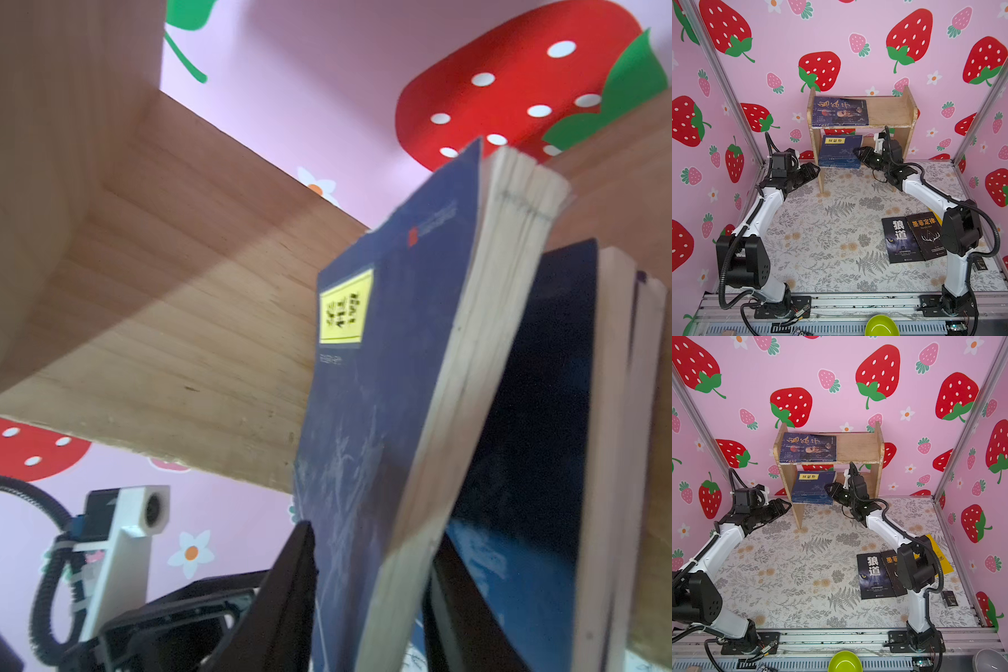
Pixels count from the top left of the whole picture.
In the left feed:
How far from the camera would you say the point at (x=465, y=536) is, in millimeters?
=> About 129 millimeters from the camera.
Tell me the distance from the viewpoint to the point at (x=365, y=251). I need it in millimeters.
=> It's roughly 157 millimeters from the lens.
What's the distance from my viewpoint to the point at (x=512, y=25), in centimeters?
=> The depth is 22.2 centimeters.
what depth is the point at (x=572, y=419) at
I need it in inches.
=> That's 4.1 inches.
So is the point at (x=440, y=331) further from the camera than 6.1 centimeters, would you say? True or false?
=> True
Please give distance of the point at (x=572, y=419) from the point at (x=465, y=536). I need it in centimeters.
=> Approximately 5.4 centimeters.
